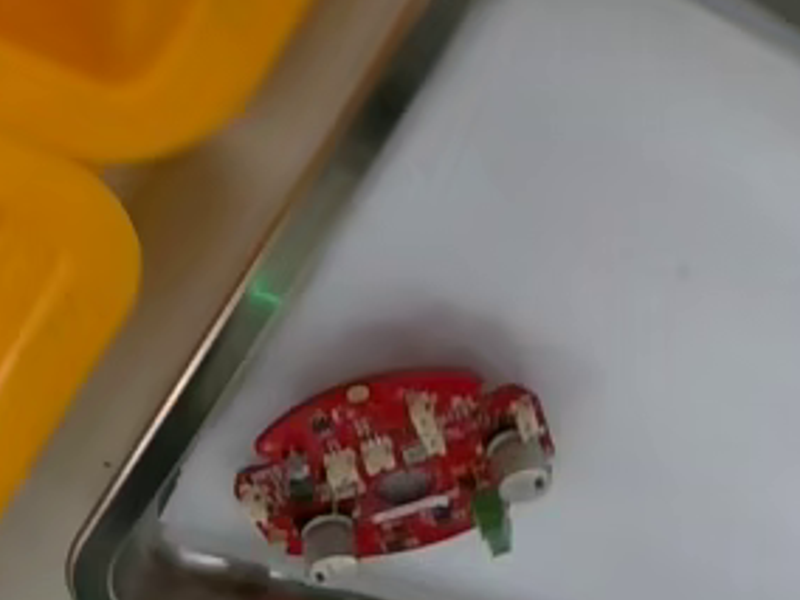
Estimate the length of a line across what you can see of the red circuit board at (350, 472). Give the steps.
Real span ≈ 8.9 cm
Endpoints: (241, 500), (545, 424)
Apparent span = √((545 − 241)² + (500 − 424)²) = 313 px
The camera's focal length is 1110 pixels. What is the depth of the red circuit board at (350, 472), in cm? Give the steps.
Distance = focal length × real span / apparent span = 1110 × 8.9 / 313 = 31.6 cm
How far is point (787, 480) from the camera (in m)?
0.38
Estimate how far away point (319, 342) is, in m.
0.31
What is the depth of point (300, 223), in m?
0.26
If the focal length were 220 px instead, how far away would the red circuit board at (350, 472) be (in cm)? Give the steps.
Distance = focal length × real span / apparent span = 220 × 8.9 / 313 = 6.3 cm
